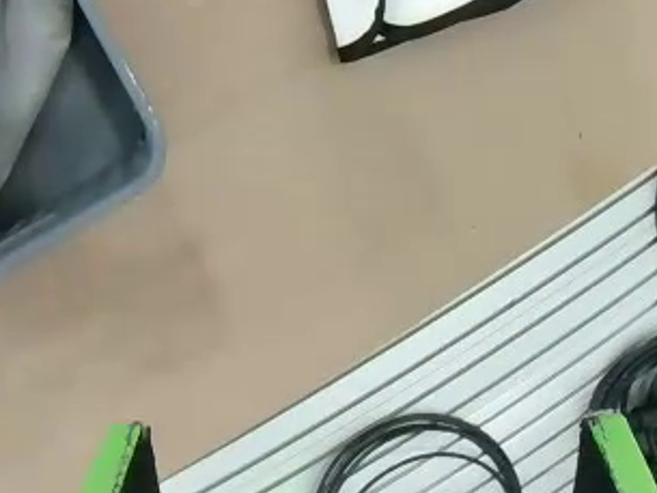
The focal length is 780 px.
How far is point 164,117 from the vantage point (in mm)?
464

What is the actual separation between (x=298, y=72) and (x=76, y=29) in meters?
0.140

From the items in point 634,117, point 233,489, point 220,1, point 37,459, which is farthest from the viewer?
point 233,489

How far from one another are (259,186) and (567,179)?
215 millimetres

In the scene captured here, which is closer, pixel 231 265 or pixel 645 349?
pixel 231 265

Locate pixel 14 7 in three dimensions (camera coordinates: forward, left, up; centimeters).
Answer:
(39.3, 17.5, 12.9)

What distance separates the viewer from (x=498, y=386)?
71.0cm

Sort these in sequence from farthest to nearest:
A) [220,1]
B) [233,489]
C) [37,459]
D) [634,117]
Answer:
[233,489] > [634,117] > [37,459] > [220,1]

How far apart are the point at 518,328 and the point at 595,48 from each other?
0.286 m

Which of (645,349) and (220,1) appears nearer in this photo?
(220,1)

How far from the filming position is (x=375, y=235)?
506 millimetres

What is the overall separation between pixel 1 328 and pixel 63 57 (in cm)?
17.7

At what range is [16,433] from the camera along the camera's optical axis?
0.484 meters

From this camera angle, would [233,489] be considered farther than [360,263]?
Yes

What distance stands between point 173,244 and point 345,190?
11.4cm

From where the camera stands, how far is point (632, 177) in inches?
21.22

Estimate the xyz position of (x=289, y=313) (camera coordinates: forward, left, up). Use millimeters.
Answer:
(505, 25, -44)

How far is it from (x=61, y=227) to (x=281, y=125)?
7.02 inches

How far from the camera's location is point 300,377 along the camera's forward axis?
1.691 feet

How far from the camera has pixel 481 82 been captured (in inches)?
19.71

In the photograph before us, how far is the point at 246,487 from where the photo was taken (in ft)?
2.220

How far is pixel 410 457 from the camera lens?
700 mm

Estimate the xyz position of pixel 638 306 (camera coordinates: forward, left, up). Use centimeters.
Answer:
(72.7, -30.5, -6.3)
